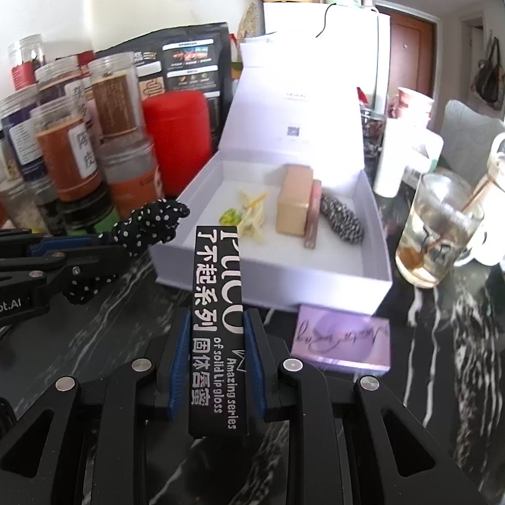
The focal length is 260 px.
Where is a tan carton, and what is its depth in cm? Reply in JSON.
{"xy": [291, 201], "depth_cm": 27.6}
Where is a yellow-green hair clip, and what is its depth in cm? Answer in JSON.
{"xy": [243, 216], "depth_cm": 30.1}
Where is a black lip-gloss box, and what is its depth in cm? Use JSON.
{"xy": [216, 318], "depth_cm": 11.8}
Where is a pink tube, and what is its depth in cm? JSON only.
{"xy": [312, 218], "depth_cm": 28.9}
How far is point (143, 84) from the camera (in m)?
0.364
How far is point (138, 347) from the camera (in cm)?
21.3
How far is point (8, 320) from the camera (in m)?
0.074
